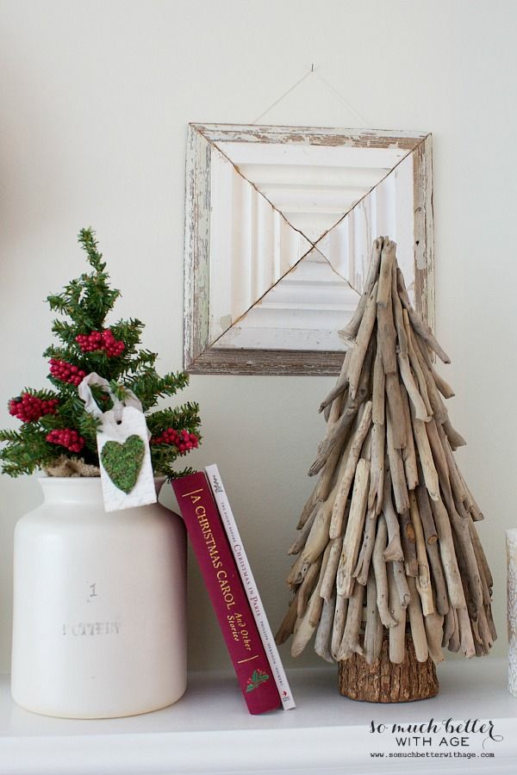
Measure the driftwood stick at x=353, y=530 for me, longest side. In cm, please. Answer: Around 11.5 centimetres.
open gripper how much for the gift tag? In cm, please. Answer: Around 4.1 centimetres.
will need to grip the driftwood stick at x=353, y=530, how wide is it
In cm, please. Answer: Around 1.3 centimetres.
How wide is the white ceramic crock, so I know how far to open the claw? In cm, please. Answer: Around 14.0 centimetres.
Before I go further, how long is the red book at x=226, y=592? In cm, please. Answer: Around 21.0 centimetres.
